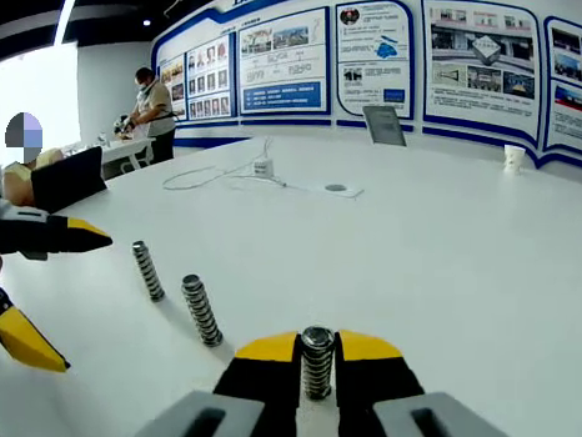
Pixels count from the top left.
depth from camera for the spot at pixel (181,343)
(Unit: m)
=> ~0.172 metres
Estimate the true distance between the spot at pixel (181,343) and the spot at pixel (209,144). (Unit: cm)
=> ~367.4 centimetres
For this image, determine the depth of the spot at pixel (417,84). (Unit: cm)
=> ~167.2 centimetres
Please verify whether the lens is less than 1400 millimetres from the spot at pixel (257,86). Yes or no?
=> No
